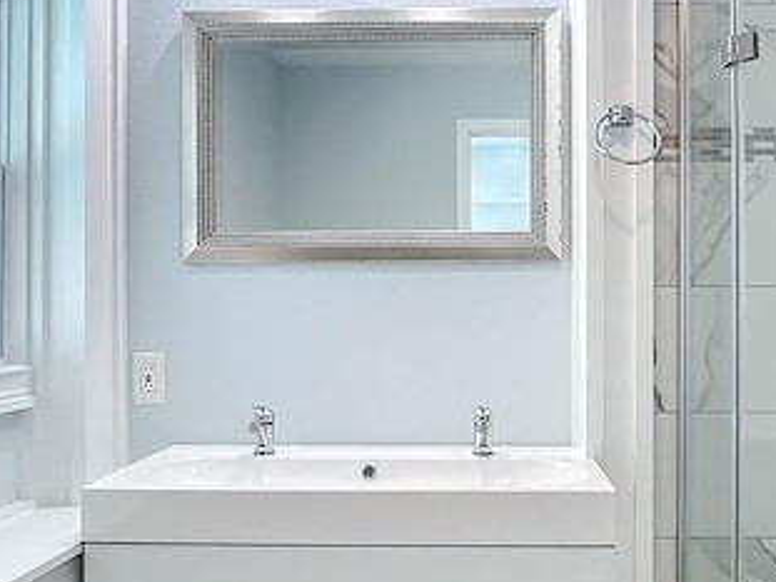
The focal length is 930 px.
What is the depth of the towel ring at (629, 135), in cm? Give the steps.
Edge pixels: (593, 136), (664, 136)
Physical size ≈ 16.0 cm
Apparent size = 664 − 593 = 71 px
Depth = focal length × physical size ÷ apparent size = 930 × 16.0 ÷ 71 = 209.6 cm
